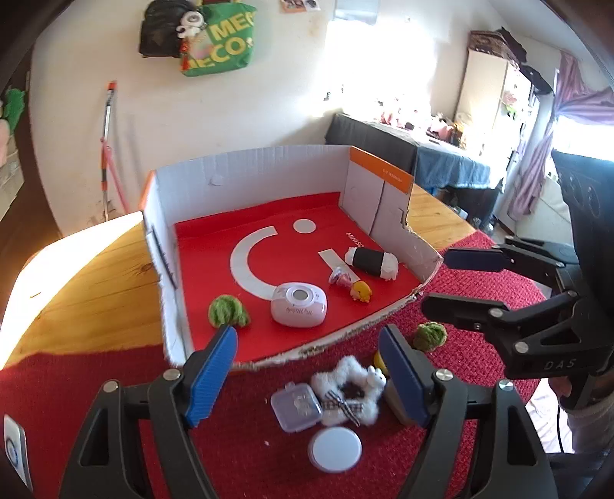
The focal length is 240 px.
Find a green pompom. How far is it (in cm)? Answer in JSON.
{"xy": [226, 309], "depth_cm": 20.5}
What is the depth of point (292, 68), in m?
0.93
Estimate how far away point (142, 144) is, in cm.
78.5
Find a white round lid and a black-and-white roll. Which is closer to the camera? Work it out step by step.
White round lid: pixel (335, 449), depth ~ 13.2 cm
Black-and-white roll: pixel (380, 264), depth ~ 27.2 cm
Depths: 13.2 < 27.2
Closer: white round lid
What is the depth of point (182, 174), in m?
0.25
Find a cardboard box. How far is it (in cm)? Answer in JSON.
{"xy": [207, 186], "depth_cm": 27.8}
